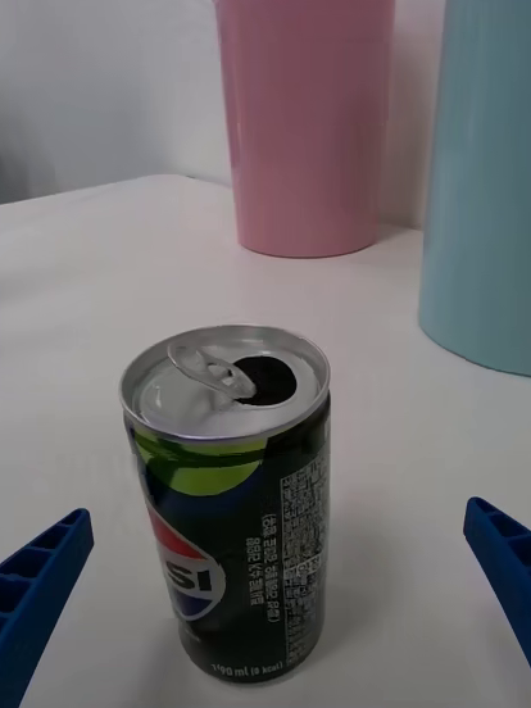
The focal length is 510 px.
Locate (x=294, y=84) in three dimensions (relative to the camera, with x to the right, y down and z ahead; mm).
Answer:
(24, -227, 431)

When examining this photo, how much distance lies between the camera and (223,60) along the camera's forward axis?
0.456 m

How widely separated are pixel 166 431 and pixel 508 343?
0.257m

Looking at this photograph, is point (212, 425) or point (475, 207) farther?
point (475, 207)

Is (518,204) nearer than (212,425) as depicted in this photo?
No

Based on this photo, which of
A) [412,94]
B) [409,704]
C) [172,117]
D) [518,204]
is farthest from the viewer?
[172,117]

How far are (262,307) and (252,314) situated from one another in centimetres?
1.6

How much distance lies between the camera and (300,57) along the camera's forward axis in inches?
16.51

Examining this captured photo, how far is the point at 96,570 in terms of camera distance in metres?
0.198

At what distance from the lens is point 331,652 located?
164 millimetres

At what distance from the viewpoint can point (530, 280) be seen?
0.279 meters

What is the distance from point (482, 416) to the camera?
0.274 metres

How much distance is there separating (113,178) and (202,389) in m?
1.072

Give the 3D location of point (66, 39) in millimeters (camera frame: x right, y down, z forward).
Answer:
(-390, -615, 1010)

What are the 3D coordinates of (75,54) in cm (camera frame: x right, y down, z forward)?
(-37.1, -58.4, 100.6)

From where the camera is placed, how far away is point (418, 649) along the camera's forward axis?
163 millimetres

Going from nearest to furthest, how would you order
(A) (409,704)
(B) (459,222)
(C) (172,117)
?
1. (A) (409,704)
2. (B) (459,222)
3. (C) (172,117)

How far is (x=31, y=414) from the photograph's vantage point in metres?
0.295

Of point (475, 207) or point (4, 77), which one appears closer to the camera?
point (475, 207)

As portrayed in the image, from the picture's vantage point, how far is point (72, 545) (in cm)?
12.9

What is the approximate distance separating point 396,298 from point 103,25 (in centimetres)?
81.1

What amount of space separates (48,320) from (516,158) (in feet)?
1.141

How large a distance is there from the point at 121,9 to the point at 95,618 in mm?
949
